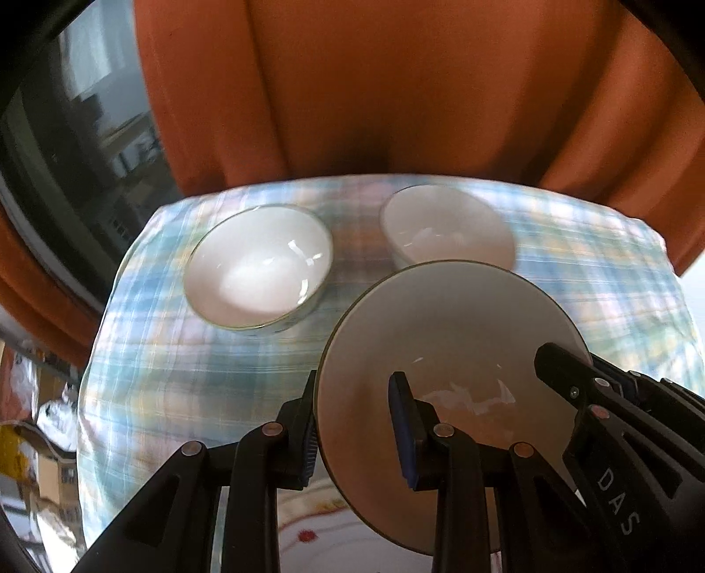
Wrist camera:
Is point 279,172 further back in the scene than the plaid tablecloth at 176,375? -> Yes.
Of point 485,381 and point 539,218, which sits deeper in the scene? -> point 539,218
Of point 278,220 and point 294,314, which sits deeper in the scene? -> point 278,220
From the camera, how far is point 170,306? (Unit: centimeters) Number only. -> 25.1
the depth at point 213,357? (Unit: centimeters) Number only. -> 22.4
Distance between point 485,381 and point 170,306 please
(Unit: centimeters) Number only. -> 30.3
